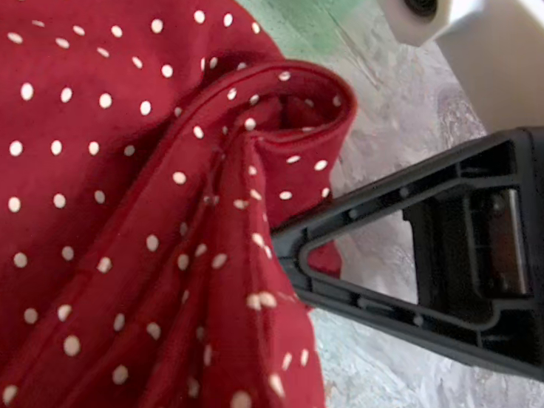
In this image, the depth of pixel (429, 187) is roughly 18 cm.
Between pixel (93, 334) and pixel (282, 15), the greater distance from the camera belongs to pixel (282, 15).
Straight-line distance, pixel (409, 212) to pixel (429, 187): 2 cm.
